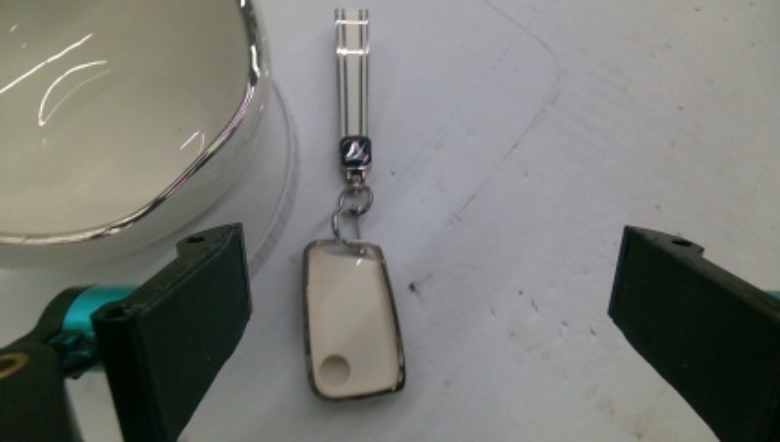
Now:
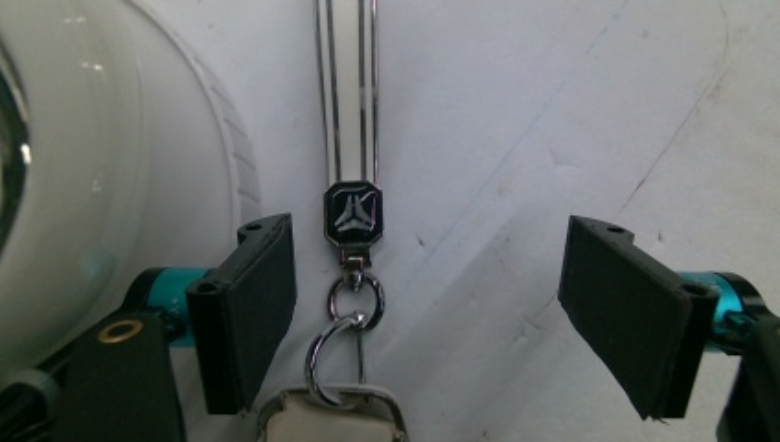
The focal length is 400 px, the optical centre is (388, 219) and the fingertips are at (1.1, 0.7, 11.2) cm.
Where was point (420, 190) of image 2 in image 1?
[392, 145]
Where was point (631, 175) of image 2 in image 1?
[509, 141]
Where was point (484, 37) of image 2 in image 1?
[428, 67]
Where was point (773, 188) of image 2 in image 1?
[584, 151]
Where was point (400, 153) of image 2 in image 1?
[380, 125]
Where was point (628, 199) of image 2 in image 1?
[507, 154]
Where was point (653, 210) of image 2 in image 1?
[522, 160]
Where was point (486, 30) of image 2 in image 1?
[429, 64]
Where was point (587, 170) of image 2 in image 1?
[485, 138]
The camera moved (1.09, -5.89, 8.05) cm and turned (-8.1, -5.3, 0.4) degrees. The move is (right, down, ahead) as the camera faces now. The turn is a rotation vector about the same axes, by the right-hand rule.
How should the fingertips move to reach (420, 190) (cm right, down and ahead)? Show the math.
Match in image 1: (392, 145)
Lens distortion: small
Corrected for the turn = (392, 145) rotated by (8.1, 5.3, -0.4) degrees = (429, 84)
Disparity in y = 84 - 190 = -106 px
Pixels from centre = 84 - 219 = -135 px
Depth = (focal length * move down - pixels from centre * move ahead) / disparity = (400 * (-5.89) - (-135) * 8.05) / (-106) = (-2356 - (-1086.75)) / (-106) = -1269.25 / (-106) = 12.0 cm
Right of the camera = (x - centre x) * depth / focal length = (420 - 388) * 12.0 / 400 = 1.0 cm
Down from the camera = (y - centre y) * depth / focal length = (190 - 219) * 12.0 / 400 = -0.9 cm
Offset = (right, down, depth) - fingertips = (1.0, -0.9, 12.0) - (1.1, 0.7, 11.2) = (-0.1, -1.6, 0.8) cm
Between the fingers? maybe
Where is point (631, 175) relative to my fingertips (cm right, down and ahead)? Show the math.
Match in image 1: (509, 141)
Lens distortion: small
Corrected for the turn = (509, 141) rotated by (8.1, 5.3, -0.4) degrees = (556, 75)
Disparity in y = 75 - 175 = -100 px
Pixels from centre = 75 - 219 = -144 px
Depth = (focal length * move down - pixels from centre * move ahead) / disparity = (400 * (-5.89) - (-144) * 8.05) / (-100) = (-2356 - (-1159.2)) / (-100) = -1196.8 / (-100) = 12.0 cm
Right of the camera = (x - centre x) * depth / focal length = (631 - 388) * 12.0 / 400 = 7.3 cm
Down from the camera = (y - centre y) * depth / focal length = (175 - 219) * 12.0 / 400 = -1.3 cm
Offset = (right, down, depth) - fingertips = (7.3, -1.3, 12.0) - (1.1, 0.7, 11.2) = (6.2, -2.0, 0.8) cm
Between the fingers? no
